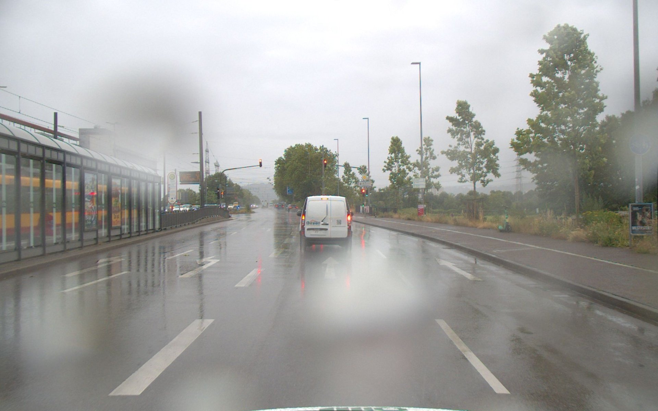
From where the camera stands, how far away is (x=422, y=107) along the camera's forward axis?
4454cm

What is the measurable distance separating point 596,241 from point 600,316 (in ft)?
35.7

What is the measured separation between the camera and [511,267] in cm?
1401

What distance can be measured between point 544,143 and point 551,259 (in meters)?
8.81

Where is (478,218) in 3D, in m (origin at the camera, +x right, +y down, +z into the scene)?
(9.31, 1.02, 35.63)

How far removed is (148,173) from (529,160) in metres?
17.2

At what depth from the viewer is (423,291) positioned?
9884 mm

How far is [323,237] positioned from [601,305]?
10.2 meters

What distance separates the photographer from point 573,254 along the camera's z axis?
14819mm

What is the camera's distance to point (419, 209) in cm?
4448

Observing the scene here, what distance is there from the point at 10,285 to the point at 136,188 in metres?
13.6

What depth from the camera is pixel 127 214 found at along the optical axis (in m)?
22.2

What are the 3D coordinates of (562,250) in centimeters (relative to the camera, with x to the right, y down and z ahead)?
(660, 133, 1599)

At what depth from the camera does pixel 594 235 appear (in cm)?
1839

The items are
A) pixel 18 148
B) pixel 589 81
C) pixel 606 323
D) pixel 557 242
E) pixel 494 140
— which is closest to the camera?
pixel 606 323

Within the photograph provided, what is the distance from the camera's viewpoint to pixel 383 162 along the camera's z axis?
60.2 metres

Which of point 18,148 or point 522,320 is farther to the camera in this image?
point 18,148

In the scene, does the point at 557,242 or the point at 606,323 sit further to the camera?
the point at 557,242

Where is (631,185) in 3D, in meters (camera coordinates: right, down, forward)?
(34.92, -1.84, 65.04)

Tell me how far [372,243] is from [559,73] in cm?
4558

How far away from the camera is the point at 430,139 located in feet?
164

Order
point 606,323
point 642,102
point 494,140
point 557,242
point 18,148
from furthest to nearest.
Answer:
point 642,102 → point 494,140 → point 557,242 → point 18,148 → point 606,323

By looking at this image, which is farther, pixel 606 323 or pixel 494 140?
pixel 494 140
